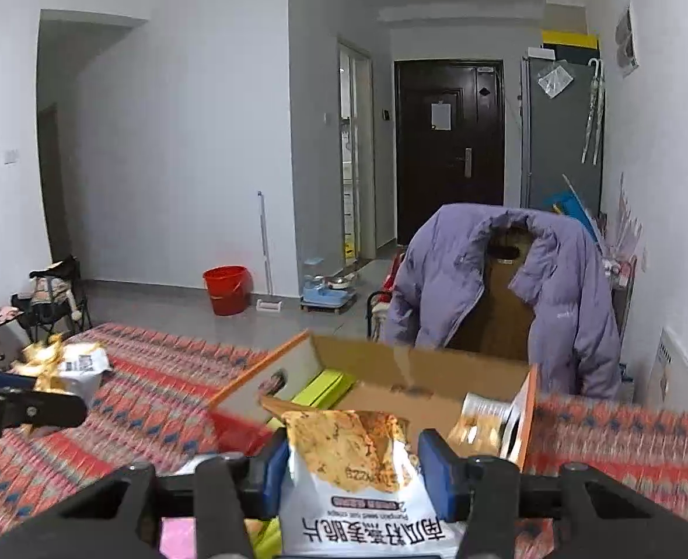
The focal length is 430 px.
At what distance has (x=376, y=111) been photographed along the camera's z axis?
422.0 centimetres

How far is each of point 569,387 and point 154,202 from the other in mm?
3304

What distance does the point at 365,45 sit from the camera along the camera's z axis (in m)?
3.782

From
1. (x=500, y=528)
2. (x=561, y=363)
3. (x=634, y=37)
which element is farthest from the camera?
(x=634, y=37)

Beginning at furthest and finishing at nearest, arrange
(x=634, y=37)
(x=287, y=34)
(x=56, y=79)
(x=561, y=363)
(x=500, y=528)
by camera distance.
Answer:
1. (x=56, y=79)
2. (x=287, y=34)
3. (x=634, y=37)
4. (x=561, y=363)
5. (x=500, y=528)

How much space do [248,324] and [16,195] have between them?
1.856 m

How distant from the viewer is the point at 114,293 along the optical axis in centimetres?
369.9

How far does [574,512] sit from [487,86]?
4.834m

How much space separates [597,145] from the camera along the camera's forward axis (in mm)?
2414

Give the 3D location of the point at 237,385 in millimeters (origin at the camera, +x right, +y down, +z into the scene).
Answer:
(-127, 123, 491)

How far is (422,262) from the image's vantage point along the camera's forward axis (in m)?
1.247

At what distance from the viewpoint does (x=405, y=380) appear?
0.583 metres

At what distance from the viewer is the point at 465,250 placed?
1.136m

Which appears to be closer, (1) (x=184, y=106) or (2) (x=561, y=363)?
(2) (x=561, y=363)

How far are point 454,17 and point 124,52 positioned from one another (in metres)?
3.139

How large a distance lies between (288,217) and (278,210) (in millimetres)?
92

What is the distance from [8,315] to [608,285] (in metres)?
2.649

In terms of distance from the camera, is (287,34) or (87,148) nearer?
(287,34)

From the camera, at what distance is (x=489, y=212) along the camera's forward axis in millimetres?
1125

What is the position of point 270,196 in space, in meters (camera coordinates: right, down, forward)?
(-0.502, -0.576, 2.925)

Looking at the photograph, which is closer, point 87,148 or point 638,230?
point 638,230

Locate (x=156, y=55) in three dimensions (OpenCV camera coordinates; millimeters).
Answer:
(-1509, -1863, 2952)

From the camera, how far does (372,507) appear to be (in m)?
0.103
